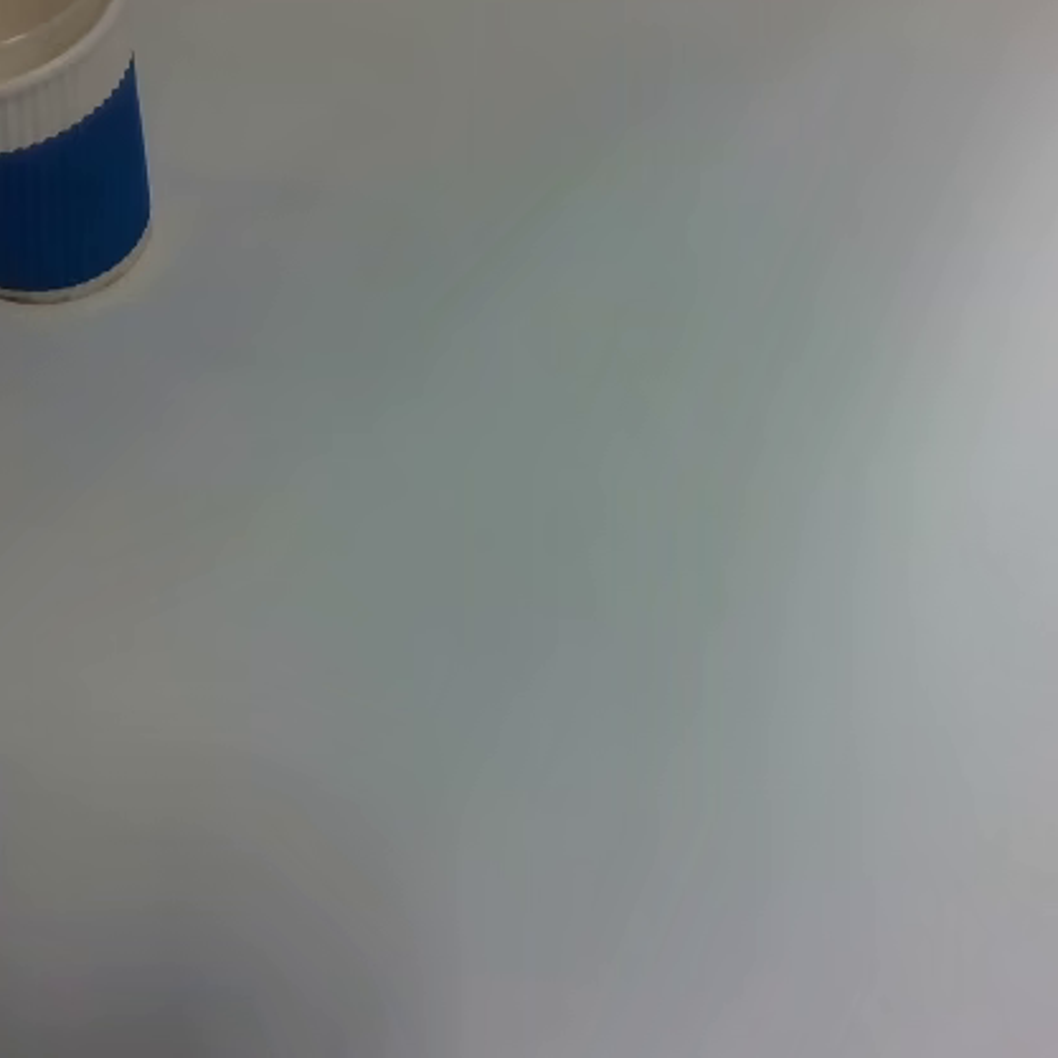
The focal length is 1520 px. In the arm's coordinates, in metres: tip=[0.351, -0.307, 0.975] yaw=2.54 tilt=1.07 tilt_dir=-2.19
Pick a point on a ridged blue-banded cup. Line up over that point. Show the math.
Ridged blue-banded cup: at (1, 95)
Going straight down, the gripper lands: below the image
Offset right in the image ≈ -0.135 m
Offset up in the image ≈ 0.244 m
Image right, in the arm's axes = (cos(yaw), sin(yaw)) = (cos(2.54), sin(2.54)) = (-0.824, 0.566)
Image up, in the arm's axes = (-sin(yaw), cos(yaw)) = (-0.566, -0.824)
Move = offset right · image right + offset up · image up = -0.135 · (-0.824, 0.566) + 0.244 · (-0.566, -0.824) = (-0.027, -0.277) m
Target = tip + move = (0.351, -0.307) + (-0.027, -0.277) = (0.324, -0.584) m
Length of the move = √((-0.027)² + (-0.277)²) = 0.278 m
Already lined up (within 0.02 m)? 0.278 ≥ 0.02, so no
